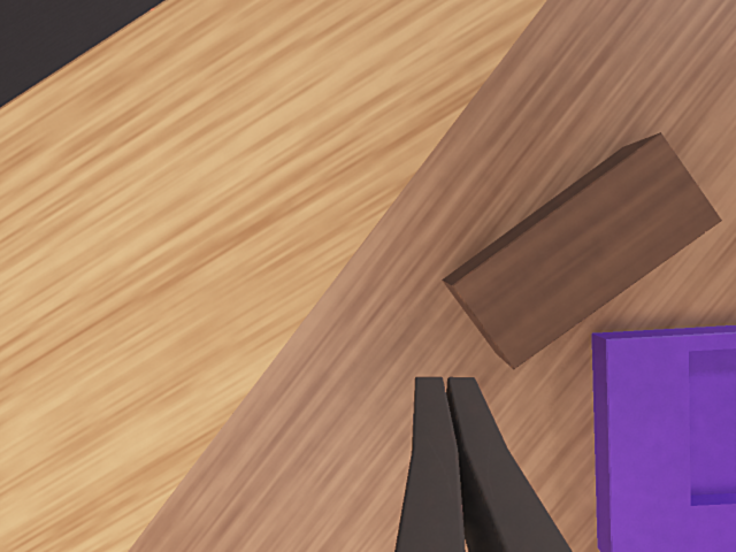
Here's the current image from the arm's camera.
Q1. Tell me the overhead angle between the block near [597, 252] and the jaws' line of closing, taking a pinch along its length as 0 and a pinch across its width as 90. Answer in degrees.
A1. 37

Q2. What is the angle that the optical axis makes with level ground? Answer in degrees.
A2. 86

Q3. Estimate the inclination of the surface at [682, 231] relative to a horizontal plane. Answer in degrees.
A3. 0

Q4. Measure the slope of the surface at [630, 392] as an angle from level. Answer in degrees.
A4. 0

